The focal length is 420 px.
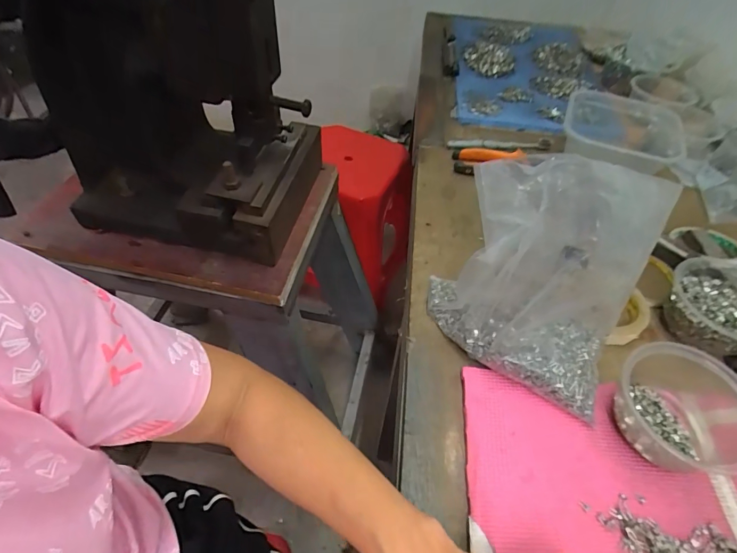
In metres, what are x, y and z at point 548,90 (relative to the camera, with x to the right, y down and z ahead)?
(0.367, -0.380, 0.850)

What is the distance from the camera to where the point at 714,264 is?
1.664ft

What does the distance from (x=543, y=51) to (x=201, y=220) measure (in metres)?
0.830

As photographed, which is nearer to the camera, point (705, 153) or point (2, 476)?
point (2, 476)

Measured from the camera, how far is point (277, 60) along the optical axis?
50.4cm

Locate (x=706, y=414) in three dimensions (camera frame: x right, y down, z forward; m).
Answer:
(0.336, 0.137, 0.414)

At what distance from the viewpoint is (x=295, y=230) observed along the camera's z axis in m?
0.622

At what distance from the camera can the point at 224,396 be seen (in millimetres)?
329

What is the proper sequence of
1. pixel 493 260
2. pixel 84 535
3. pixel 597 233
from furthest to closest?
pixel 493 260 → pixel 597 233 → pixel 84 535

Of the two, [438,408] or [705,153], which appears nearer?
[438,408]

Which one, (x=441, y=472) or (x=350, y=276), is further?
(x=350, y=276)

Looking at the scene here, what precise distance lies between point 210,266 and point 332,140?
1.876 feet

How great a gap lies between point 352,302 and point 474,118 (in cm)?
48.9

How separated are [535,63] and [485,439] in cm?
86.0

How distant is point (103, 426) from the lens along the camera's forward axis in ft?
0.818

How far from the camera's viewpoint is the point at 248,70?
1.656ft

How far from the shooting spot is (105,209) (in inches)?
22.23

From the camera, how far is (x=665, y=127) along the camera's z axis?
2.173ft

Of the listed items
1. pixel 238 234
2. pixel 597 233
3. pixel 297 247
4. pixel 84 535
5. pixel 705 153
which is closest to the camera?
pixel 84 535

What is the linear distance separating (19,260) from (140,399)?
10.4 centimetres

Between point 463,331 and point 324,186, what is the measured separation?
347 millimetres

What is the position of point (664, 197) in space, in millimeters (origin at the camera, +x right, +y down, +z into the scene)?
(265, -71, 373)

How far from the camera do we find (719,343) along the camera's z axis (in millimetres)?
439
